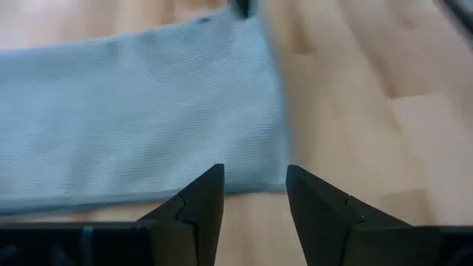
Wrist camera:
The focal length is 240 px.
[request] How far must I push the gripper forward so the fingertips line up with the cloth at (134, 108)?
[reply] 8.3 centimeters
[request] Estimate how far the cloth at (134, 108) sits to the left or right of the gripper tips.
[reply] 9.1 centimeters to the left
